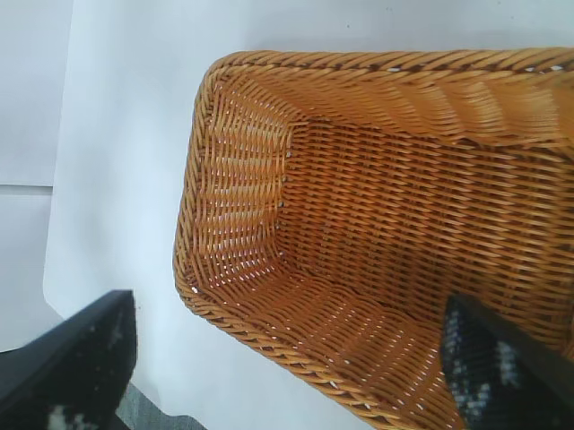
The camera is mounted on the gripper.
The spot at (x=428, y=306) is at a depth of 299 millimetres.
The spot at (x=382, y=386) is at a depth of 250 millimetres.
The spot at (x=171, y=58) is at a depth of 491 millimetres.
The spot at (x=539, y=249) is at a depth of 261 millimetres.
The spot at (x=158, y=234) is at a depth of 510 millimetres.
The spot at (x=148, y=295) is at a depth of 525 millimetres.
